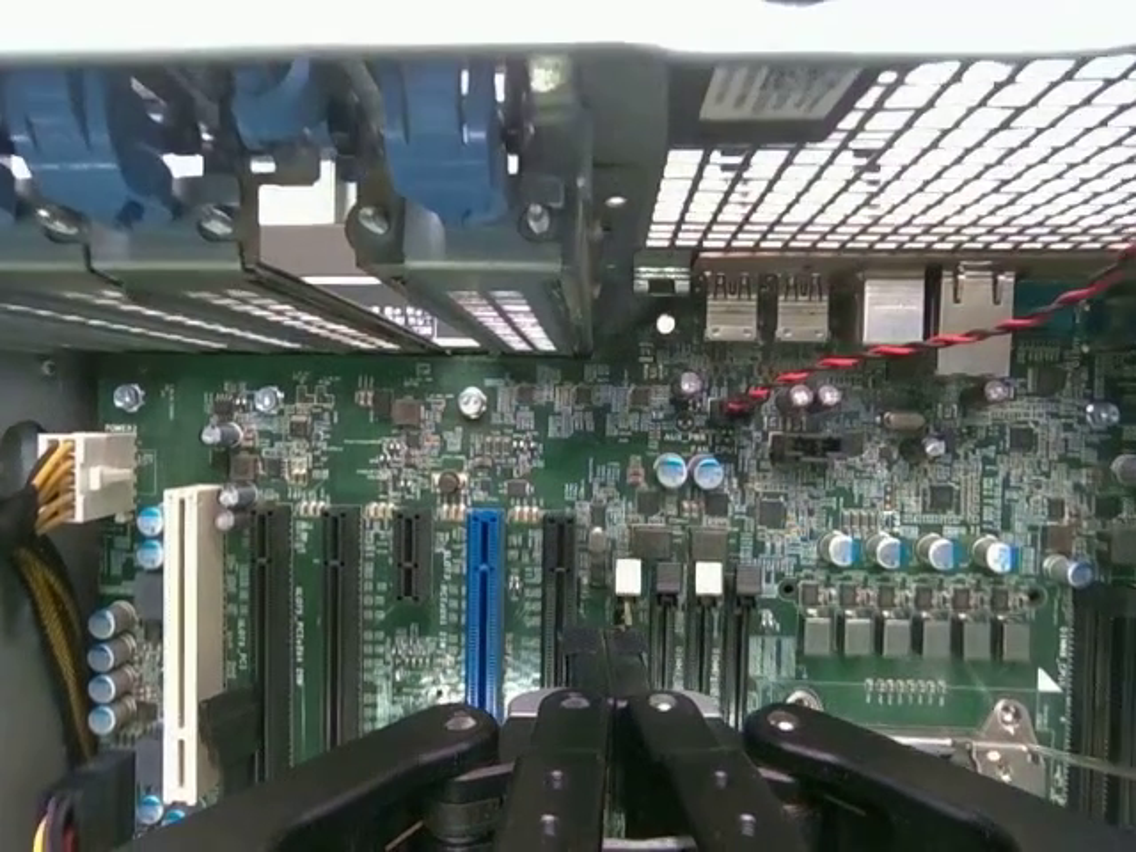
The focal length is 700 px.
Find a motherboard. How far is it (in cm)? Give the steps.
Location: (870, 549)
Edges: (103, 561), (1093, 555)
Size in pixels = √((1093 − 103)² + (561 − 555)²) = 990 px
Actual size ≈ 28.1 cm
Depth = focal length × actual size / size in pixels = 700 × 28.1 / 990 = 19.9 cm
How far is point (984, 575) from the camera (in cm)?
19.1
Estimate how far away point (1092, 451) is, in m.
0.189
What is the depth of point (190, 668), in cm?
18.9
